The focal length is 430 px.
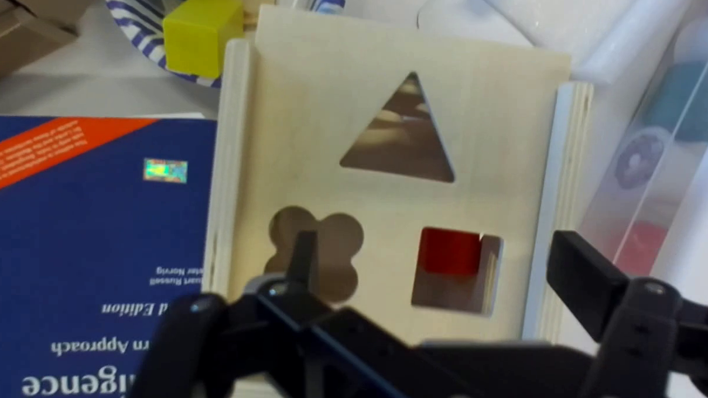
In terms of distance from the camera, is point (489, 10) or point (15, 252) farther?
point (489, 10)

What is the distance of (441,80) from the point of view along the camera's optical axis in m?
0.166

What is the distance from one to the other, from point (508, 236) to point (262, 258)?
3.89 inches

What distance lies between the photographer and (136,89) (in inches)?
11.44

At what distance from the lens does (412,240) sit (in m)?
0.171

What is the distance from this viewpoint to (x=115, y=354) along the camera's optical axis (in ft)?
0.850

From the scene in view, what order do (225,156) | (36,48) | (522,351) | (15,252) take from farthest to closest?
(36,48), (15,252), (225,156), (522,351)

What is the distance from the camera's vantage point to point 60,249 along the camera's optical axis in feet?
0.829

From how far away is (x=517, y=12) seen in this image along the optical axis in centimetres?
29.4

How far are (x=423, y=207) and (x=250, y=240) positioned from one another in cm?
6.8

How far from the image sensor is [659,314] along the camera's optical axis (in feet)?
0.347

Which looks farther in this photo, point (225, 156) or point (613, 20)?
point (613, 20)

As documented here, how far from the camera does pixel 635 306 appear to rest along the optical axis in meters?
0.108

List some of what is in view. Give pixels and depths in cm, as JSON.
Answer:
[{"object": "red block", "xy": [450, 253], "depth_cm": 18.3}, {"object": "lid", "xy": [495, 190], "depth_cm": 17.3}]

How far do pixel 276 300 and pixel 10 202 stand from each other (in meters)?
0.227

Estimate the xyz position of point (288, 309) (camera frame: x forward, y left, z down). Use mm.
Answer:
(107, 16, 28)

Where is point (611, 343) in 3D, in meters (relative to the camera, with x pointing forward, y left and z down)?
(0.090, -0.053, 0.030)

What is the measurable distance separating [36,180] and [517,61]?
0.264 meters
